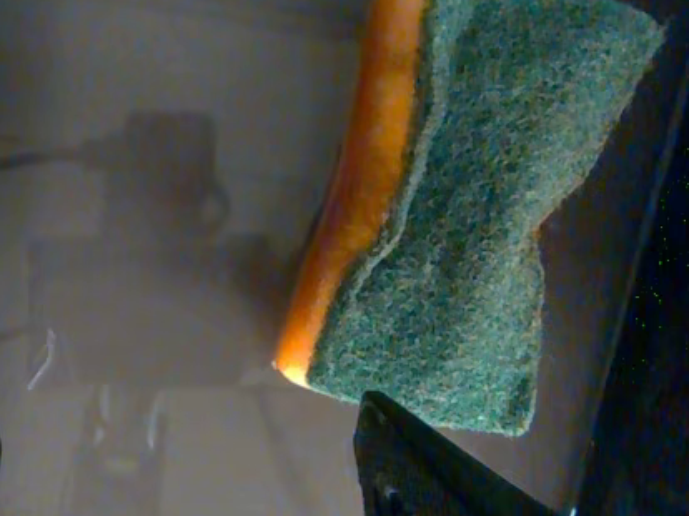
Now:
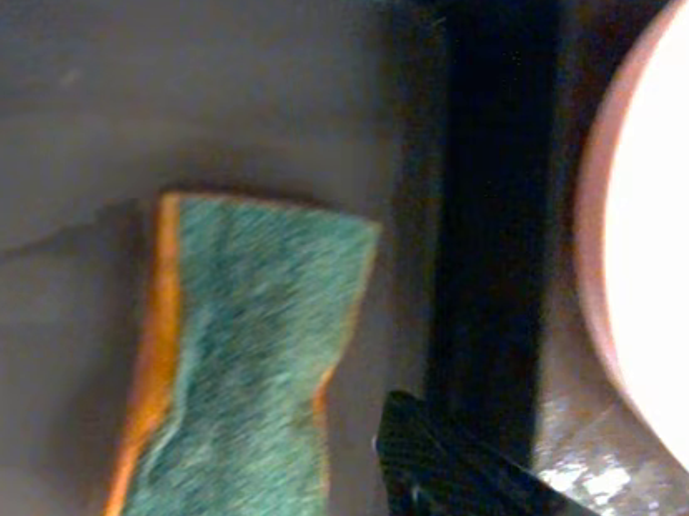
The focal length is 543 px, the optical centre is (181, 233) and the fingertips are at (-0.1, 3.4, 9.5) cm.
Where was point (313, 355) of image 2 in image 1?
[558, 178]
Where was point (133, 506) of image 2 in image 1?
[339, 325]
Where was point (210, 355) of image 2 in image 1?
[435, 171]
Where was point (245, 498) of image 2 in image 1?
[471, 324]
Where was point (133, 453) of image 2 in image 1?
[339, 271]
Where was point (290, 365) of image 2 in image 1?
[539, 182]
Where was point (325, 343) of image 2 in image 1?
[571, 166]
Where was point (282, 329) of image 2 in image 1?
[539, 138]
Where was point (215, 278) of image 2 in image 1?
[455, 81]
